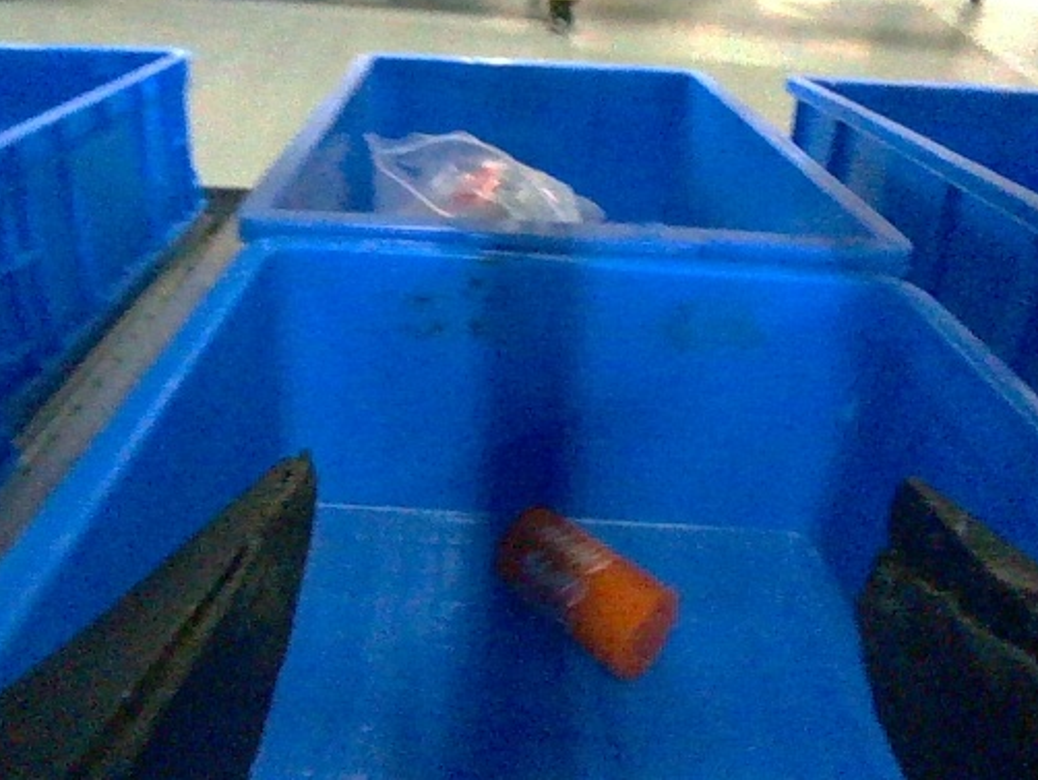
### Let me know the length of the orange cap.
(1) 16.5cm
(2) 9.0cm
2

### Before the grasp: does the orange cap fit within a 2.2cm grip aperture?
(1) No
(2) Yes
1

